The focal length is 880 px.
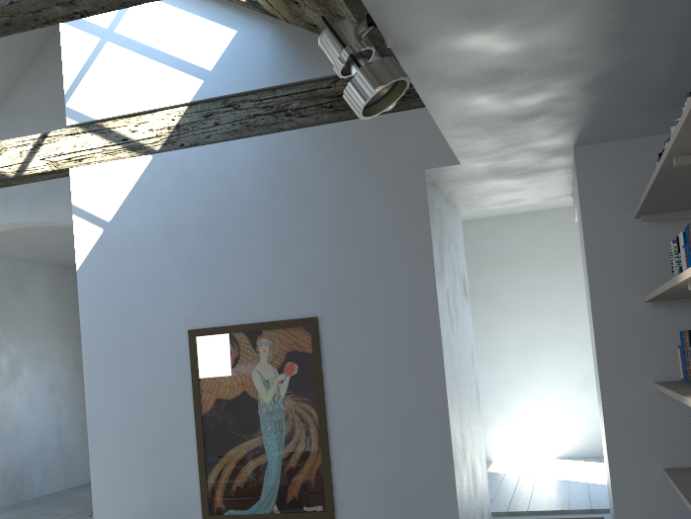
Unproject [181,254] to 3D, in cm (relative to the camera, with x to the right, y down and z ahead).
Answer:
(-90, -3, 479)

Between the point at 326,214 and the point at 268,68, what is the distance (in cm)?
86

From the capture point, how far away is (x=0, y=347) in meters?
10.1

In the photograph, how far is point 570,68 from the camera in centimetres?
311

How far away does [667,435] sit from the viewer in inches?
162

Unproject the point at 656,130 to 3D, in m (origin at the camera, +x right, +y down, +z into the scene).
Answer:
(1.42, -0.58, 4.17)

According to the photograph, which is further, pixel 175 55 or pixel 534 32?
pixel 175 55

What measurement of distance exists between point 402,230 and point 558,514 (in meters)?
3.69

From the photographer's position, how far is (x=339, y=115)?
465cm

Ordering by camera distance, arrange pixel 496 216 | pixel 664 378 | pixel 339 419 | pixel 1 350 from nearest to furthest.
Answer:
pixel 664 378 < pixel 339 419 < pixel 1 350 < pixel 496 216

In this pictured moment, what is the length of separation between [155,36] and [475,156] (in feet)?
6.44

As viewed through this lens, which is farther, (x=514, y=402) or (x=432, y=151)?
(x=514, y=402)

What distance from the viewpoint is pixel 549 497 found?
772 cm

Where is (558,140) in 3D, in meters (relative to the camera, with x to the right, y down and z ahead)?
(0.98, -0.54, 4.16)

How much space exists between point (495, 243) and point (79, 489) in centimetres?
607

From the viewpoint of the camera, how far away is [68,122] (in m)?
5.04

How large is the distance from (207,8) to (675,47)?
2722 millimetres

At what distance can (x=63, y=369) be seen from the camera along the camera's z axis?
11344mm

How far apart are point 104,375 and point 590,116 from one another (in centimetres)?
288

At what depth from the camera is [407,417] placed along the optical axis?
440cm

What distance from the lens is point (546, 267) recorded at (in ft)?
34.8

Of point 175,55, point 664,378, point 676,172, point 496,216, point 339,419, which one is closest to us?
point 676,172
